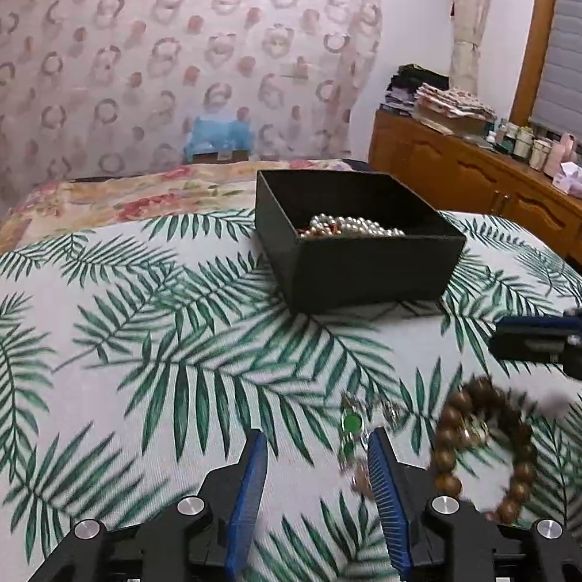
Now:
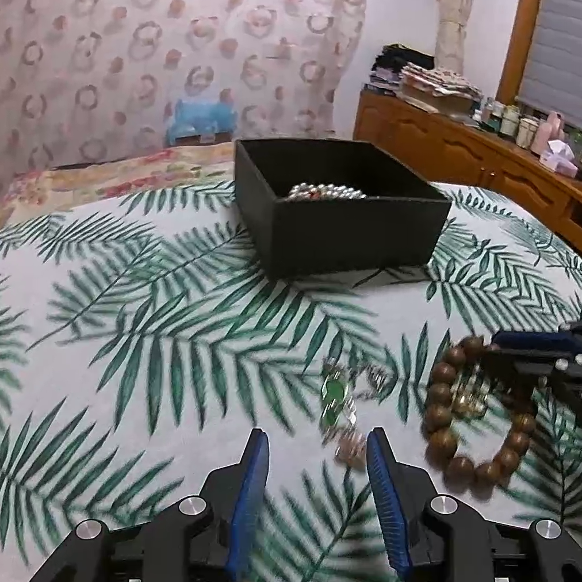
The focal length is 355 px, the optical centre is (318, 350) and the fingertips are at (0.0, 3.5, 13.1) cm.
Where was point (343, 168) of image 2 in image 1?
[361, 200]
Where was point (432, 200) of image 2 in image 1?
[448, 237]
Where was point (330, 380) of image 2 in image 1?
[348, 413]
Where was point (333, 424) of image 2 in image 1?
[350, 455]
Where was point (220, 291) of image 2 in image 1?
[243, 323]
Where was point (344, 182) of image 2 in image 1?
[362, 214]
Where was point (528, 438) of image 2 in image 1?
[534, 468]
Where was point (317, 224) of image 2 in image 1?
[338, 260]
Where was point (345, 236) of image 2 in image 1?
[364, 272]
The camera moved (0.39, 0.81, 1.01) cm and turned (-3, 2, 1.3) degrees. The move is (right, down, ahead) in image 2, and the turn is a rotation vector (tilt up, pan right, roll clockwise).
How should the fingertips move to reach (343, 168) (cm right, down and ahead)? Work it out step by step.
Same point in image 1: (361, 200)
Lens distortion: too large to triangulate
Estimated depth ≈ 29.8 cm
Right of the camera ≈ 2.2 cm
Down from the camera ≈ -16.9 cm
From the fingertips = (right, down, depth) - fingertips = (2.2, -16.9, 29.8) - (0.0, 3.5, 13.1) = (2.2, -20.4, 16.7) cm
Between the fingers? no
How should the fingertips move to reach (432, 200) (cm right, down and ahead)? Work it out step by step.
Same point in image 1: (448, 237)
Lens distortion: too large to triangulate
Estimated depth ≈ 21.3 cm
Right of the camera ≈ 7.6 cm
Down from the camera ≈ -10.0 cm
From the fingertips = (right, down, depth) - fingertips = (7.6, -10.0, 21.3) - (0.0, 3.5, 13.1) = (7.6, -13.5, 8.2) cm
Between the fingers? no
